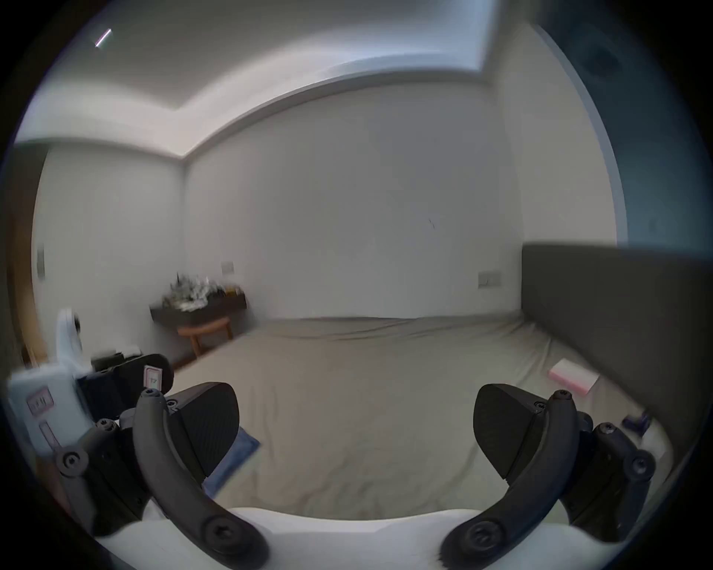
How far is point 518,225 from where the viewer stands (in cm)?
112.4

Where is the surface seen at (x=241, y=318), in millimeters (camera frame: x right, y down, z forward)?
(-1137, 329, 1859)

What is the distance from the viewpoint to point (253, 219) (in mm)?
1591

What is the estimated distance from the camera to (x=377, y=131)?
1216mm

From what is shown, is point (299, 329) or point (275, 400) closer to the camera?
point (275, 400)

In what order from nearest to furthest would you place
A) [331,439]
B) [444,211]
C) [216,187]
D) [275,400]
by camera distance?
1. [331,439]
2. [275,400]
3. [444,211]
4. [216,187]

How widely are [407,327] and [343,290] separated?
554 mm

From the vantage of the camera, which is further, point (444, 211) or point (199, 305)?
point (199, 305)

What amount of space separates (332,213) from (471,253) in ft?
3.246

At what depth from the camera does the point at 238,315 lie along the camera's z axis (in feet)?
6.107

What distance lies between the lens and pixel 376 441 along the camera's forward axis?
47.5 centimetres

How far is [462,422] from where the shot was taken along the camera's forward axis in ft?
1.517

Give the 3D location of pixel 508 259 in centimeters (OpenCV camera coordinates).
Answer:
(104.0, -17.7, 119.4)

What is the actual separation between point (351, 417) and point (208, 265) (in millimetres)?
2066

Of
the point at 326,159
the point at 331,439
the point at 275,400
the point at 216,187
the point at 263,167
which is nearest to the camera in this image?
the point at 331,439

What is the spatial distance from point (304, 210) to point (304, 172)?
0.981 feet

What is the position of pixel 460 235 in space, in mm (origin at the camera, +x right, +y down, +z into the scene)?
(678, -328, 1253)

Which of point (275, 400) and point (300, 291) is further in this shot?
point (300, 291)

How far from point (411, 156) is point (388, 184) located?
0.258 m

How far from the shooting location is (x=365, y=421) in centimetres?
56.5

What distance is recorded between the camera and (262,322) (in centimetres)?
179.5

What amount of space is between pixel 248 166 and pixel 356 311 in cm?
155.4

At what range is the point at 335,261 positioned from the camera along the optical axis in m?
1.496
